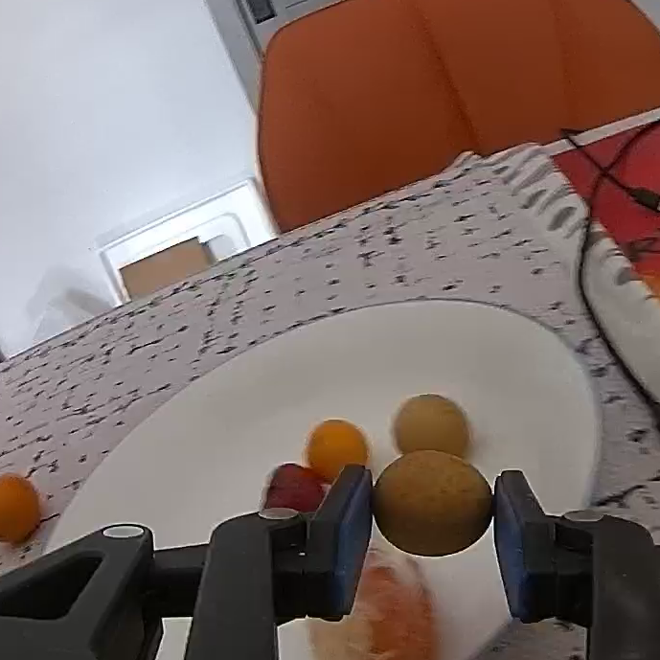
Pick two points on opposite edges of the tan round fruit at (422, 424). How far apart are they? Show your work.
Physical size ~ 2.7 cm
Endpoints: (392, 421), (470, 429)
Size in the image = sqrt((470 - 392)**2 + (429 - 421)**2) = 78 px
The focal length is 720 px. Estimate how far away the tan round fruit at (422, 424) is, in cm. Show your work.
Depth = focal length * physical size / size in the image = 720 * 2.7 / 78 = 24.9 cm
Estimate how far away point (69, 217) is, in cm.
169.1
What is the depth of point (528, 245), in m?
0.387
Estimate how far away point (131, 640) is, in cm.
7.5
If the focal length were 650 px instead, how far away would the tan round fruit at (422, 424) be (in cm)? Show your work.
Depth = focal length * physical size / size in the image = 650 * 2.7 / 78 = 22.5 cm
